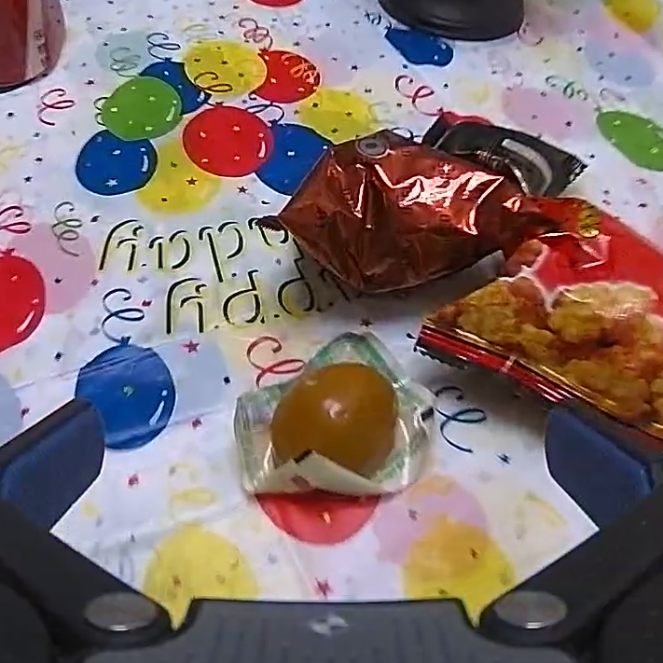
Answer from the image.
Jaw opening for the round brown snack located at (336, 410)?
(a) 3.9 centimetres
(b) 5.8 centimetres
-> (a) 3.9 centimetres
